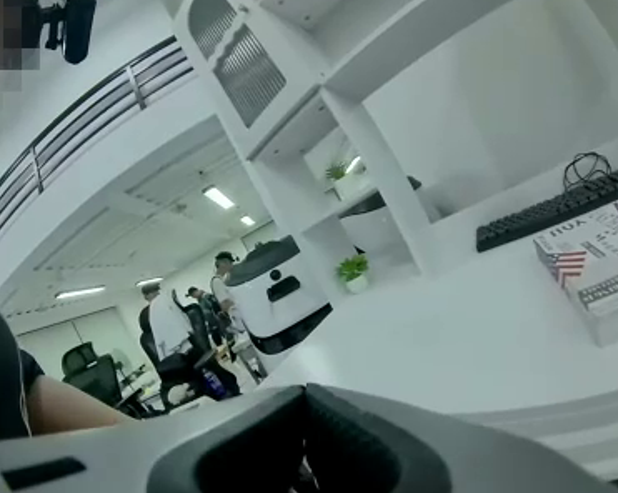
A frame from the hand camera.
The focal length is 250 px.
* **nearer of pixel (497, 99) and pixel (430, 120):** pixel (497, 99)
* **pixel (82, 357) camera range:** 131.5 centimetres
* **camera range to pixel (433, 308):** 41.0 centimetres
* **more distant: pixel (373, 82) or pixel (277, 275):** pixel (277, 275)
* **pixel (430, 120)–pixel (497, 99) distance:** 35.8 centimetres
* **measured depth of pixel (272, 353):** 117.1 centimetres
